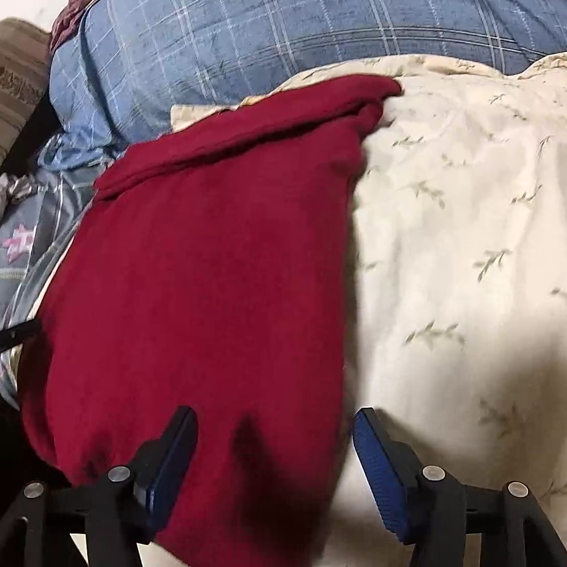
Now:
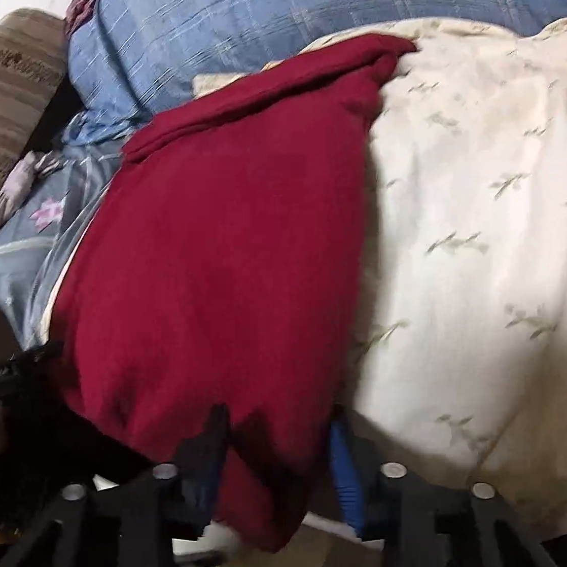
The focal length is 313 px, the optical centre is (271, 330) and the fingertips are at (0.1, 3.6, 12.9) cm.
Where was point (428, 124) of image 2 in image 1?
[415, 193]
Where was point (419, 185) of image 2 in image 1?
[400, 264]
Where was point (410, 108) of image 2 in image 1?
[394, 168]
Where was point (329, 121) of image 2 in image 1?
[309, 178]
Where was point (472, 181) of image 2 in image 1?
[455, 259]
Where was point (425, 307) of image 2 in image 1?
[401, 401]
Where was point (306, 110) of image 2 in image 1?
[285, 162]
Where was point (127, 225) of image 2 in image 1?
[97, 273]
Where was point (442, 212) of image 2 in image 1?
[422, 298]
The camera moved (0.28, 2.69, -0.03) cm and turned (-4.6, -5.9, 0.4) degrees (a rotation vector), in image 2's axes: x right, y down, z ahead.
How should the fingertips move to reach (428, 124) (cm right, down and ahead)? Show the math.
Same point in image 1: (415, 193)
Lens distortion: too large to triangulate
Depth by eye: about 12.5 cm
Right of the camera: about 8.4 cm
Down from the camera: about -11.0 cm
From the fingertips = (right, down, depth) - fingertips = (8.4, -11.0, 12.5) - (0.1, 3.6, 12.9) = (8.3, -14.6, -0.4) cm
Would the fingertips close on that exact spot? no
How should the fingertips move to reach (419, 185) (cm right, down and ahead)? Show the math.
Same point in image 1: (400, 264)
Lens distortion: too large to triangulate
Depth by eye: about 12.2 cm
Right of the camera: about 6.8 cm
Down from the camera: about -6.7 cm
From the fingertips = (right, down, depth) - fingertips = (6.8, -6.7, 12.2) - (0.1, 3.6, 12.9) = (6.7, -10.3, -0.7) cm
Would the fingertips close on that exact spot? no
